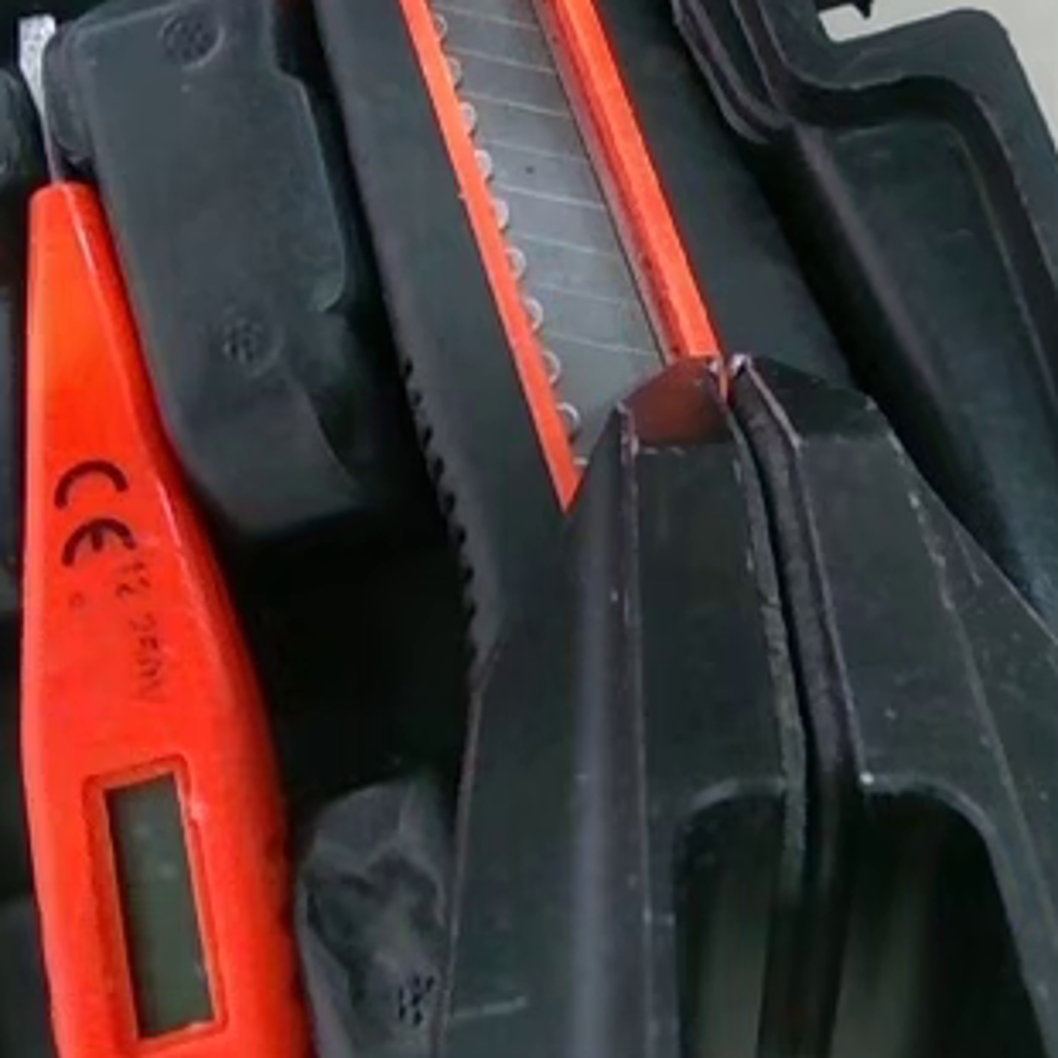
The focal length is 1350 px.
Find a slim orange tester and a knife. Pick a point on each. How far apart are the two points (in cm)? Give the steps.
Slim orange tester: pixel (124, 715), depth: about 10.0 cm
Knife: pixel (499, 93), depth: about 11.6 cm
Gap across the image: about 5.6 cm
Depth gap = 11.6 - 10.0 = 1.6 cm
Straight-line distance = sqrt(gap across the image^2 + depth gap^2) = sqrt(5.6^2 + 1.6^2) = 5.8 cm
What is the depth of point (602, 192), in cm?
11.3
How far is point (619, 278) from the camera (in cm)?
11.1
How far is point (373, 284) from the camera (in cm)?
11.1
